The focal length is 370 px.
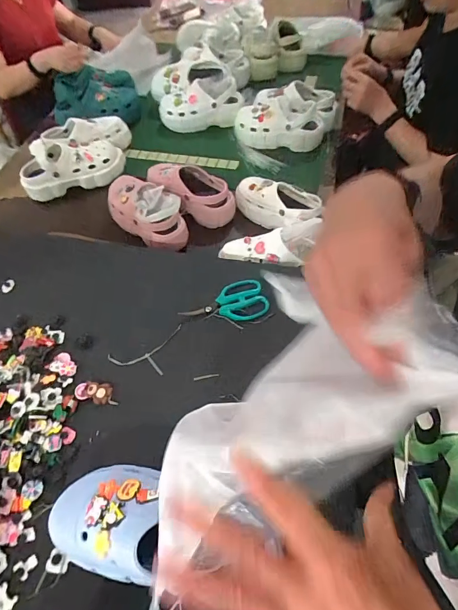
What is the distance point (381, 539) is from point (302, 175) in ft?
3.302

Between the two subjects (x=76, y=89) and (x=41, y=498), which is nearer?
(x=41, y=498)

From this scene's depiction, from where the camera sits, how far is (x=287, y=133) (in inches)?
41.35

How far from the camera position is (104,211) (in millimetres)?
1103

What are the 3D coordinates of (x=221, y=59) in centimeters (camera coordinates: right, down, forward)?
(-2.4, -84.5, 128.7)

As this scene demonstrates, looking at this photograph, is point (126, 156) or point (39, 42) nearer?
point (126, 156)

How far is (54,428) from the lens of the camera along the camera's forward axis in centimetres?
54.6

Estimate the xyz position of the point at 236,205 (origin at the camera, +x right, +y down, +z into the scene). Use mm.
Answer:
(19, -250, 939)

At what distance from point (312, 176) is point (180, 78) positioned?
0.568 meters

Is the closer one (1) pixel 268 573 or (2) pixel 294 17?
(1) pixel 268 573

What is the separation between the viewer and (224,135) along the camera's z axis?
48.45 inches

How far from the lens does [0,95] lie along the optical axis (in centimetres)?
155.9

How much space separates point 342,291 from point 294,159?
94.2cm

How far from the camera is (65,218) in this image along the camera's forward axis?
3.619ft

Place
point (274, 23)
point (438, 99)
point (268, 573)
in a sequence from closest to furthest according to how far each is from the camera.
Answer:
point (268, 573) < point (438, 99) < point (274, 23)

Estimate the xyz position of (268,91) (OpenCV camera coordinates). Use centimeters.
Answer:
(11.9, -65.4, 114.5)

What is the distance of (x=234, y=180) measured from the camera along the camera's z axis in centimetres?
109.1

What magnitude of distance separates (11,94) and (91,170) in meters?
0.865

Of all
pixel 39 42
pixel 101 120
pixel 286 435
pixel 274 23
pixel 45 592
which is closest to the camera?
pixel 286 435

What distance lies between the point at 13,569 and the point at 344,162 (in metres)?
1.107

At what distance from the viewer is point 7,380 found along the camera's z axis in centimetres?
59.5

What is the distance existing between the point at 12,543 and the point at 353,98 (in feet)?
3.809

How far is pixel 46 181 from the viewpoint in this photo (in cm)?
102.2
